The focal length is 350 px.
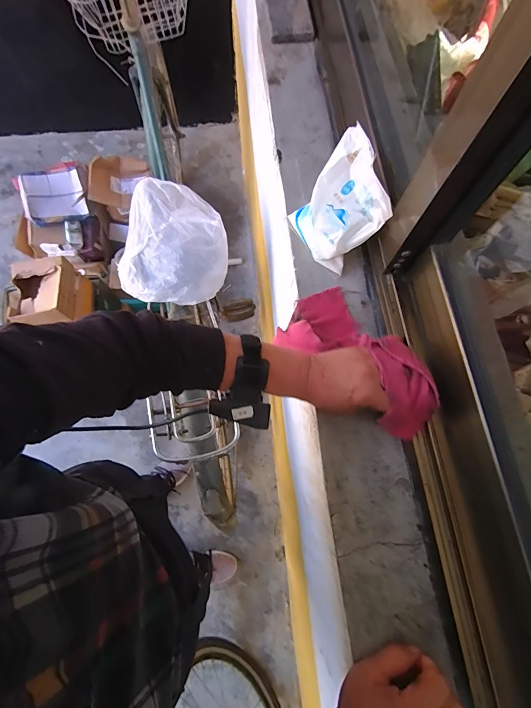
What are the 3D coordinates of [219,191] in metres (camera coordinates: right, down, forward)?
(-0.211, -0.745, 1.593)

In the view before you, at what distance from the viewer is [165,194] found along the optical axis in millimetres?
720

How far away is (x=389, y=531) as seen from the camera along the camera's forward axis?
1.294ft

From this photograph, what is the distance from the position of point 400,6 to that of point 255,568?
1.756m

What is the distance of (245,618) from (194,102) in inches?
88.59

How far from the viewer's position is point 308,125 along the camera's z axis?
568mm

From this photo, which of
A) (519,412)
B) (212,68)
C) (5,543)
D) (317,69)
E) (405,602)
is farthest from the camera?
(212,68)

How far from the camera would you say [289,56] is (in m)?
0.624

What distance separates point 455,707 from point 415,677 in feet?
0.112

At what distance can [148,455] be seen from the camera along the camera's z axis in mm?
1297

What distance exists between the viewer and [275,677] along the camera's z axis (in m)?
1.066

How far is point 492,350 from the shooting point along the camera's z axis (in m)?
0.453

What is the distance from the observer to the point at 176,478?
1242mm

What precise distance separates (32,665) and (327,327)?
39.5 cm

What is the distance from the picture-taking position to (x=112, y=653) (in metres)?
0.242

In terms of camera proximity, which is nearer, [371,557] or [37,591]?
[37,591]

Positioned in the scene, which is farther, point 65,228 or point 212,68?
point 212,68

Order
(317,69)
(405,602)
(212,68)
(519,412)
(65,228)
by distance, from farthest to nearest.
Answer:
(212,68), (65,228), (317,69), (519,412), (405,602)

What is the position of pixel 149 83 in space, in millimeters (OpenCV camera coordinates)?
(-322, -749, 964)

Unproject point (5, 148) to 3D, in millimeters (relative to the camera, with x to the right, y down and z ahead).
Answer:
(-1305, -1031, 1743)

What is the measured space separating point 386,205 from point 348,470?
30.4cm

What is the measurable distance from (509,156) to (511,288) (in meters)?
0.615
